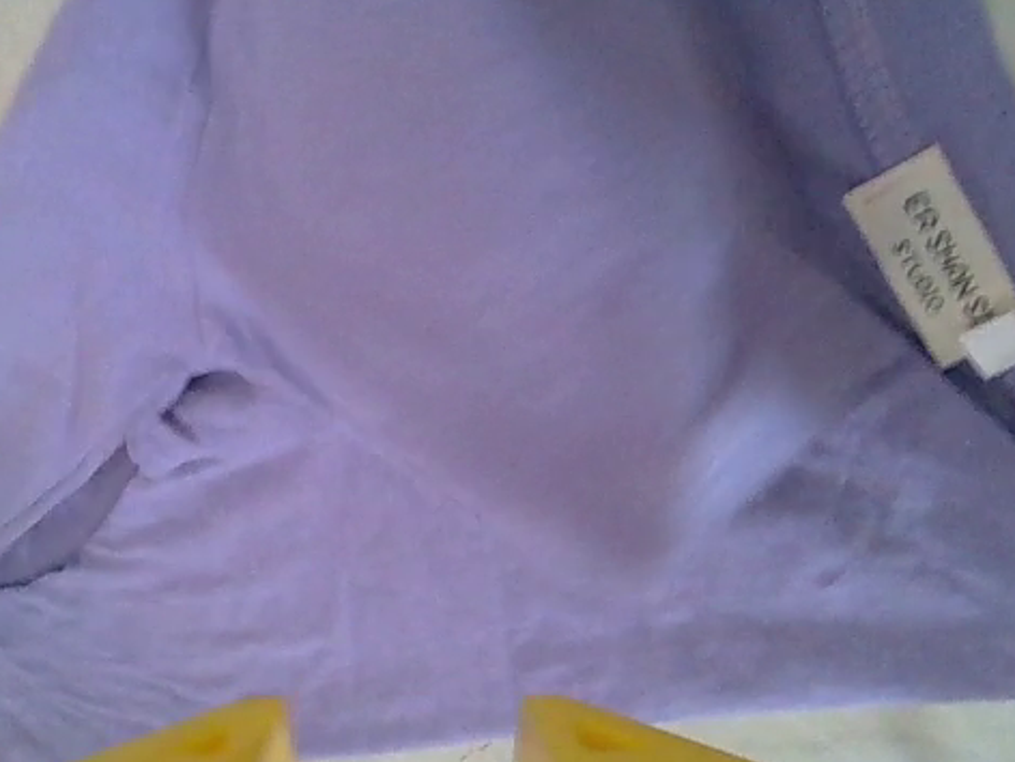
3D dist the sewn label near (936, 252) to the fabric near (429, 237) (mm):
99
closer one (the fabric near (429, 237), the sewn label near (936, 252)):
sewn label
the sewn label near (936, 252) real-world length (mm):
44
